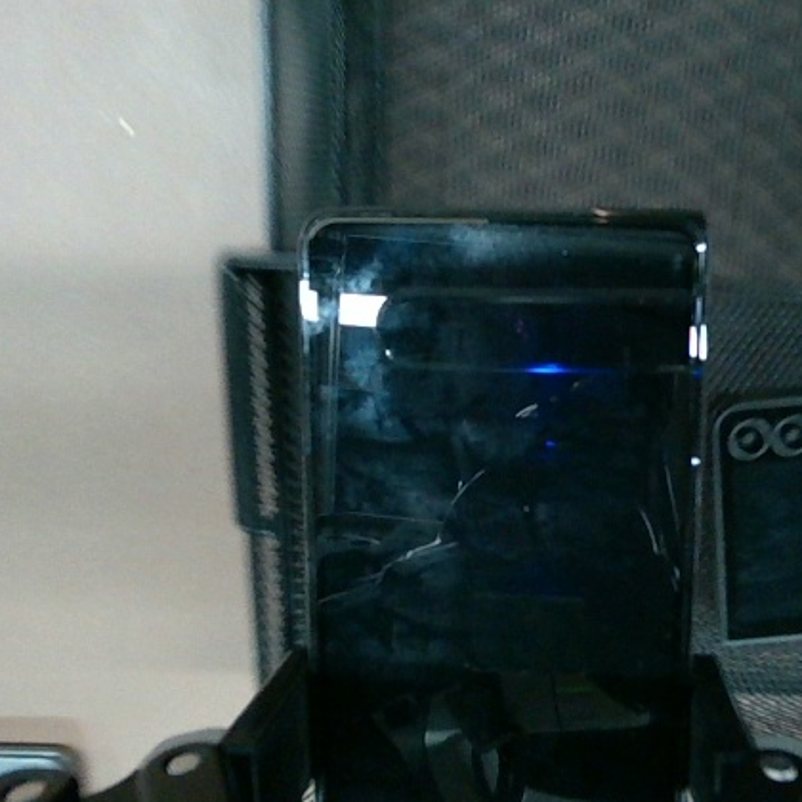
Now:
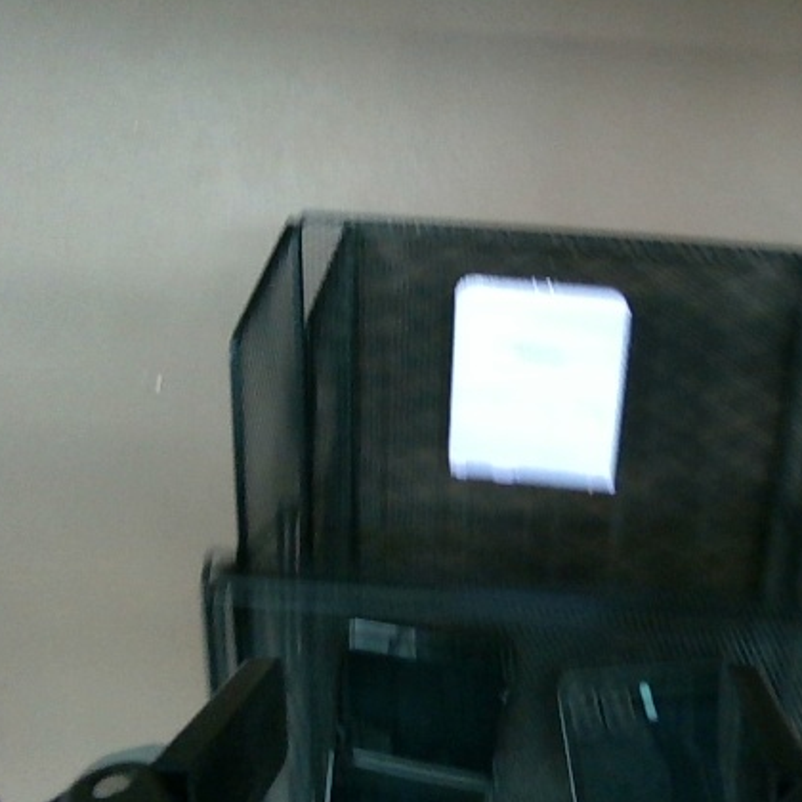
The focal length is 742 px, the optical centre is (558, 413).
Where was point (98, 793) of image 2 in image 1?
on the gripper
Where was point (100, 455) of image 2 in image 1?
[53, 226]
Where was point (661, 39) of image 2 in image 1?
out of view
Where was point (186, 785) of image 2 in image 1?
on the gripper
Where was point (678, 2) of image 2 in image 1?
out of view
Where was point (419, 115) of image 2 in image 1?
out of view
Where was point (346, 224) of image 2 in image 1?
out of view
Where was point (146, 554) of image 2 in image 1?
[117, 357]
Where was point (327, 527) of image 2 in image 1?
hidden
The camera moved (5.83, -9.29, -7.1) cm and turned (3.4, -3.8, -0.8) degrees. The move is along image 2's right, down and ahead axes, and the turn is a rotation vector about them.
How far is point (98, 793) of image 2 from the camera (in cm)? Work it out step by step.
In image 1: it moves with the camera, so can't triangulate
Estimated depth ≈ 10.3 cm
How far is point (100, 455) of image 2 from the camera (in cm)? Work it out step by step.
In image 1: (53, 226)
Lens distortion: small
Without the rotation = (53, 226) rotated by (-3.4, 3.8, 0.8) degrees = (130, 273)
Disparity in y = 273 − 455 = -182 px
Pixels from centre = 273 − 413 = -140 px
Depth = (focal length × move down − pixels from centre × move ahead) / disparity = (742 × (-9.29) − (-140) × (-7.1)) / (-182) = (-6893.18 − 994) / (-182) = -7887.18 / (-182) = 43.3 cm
